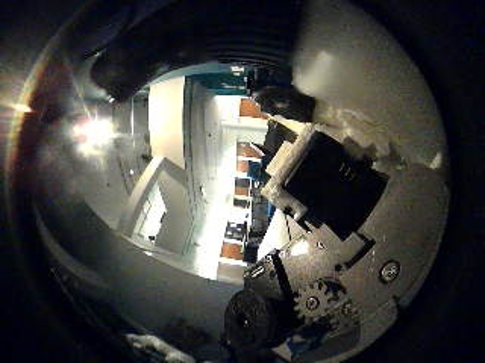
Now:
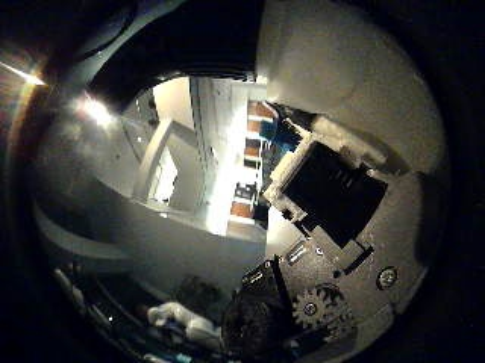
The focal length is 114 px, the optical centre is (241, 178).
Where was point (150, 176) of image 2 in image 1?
[138, 210]
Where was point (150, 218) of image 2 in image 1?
[135, 254]
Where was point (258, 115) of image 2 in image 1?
[247, 156]
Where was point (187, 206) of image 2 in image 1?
[174, 246]
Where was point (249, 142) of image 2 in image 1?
[238, 182]
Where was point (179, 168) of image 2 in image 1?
[168, 205]
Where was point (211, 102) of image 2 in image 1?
[202, 141]
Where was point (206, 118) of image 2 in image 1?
[197, 157]
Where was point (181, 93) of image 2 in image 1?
[174, 130]
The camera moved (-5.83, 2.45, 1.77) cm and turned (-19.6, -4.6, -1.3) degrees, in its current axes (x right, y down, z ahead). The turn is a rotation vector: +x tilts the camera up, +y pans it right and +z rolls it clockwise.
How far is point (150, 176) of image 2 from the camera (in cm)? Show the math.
In image 1: (138, 210)
Lens distortion: too large to triangulate
Depth ~ 285.3 cm
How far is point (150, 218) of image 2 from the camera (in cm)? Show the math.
In image 1: (135, 254)
Lens distortion: too large to triangulate
Depth ~ 207.6 cm
